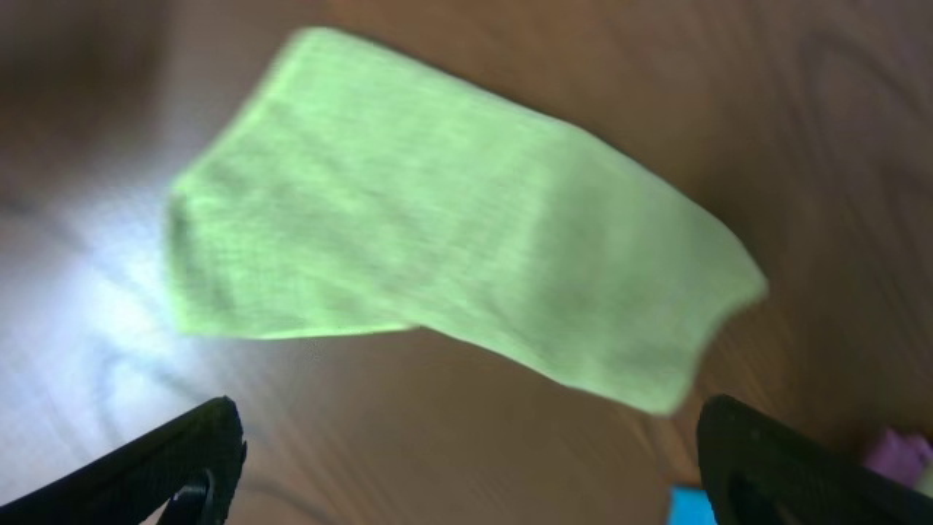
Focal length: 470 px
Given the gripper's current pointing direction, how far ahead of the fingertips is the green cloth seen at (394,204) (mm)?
roughly 194 mm

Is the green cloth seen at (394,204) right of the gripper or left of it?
left

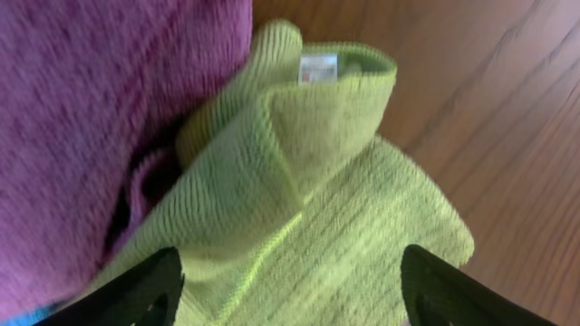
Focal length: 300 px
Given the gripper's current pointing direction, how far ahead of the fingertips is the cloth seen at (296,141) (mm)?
roughly 29 mm

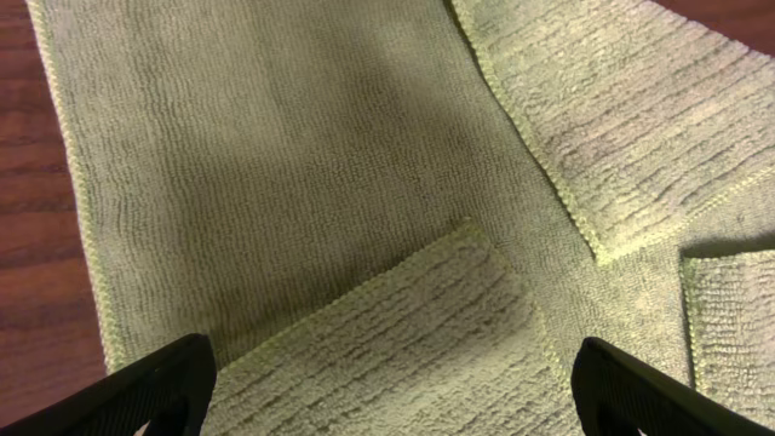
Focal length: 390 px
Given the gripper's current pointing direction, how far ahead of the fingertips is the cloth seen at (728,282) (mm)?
roughly 56 mm

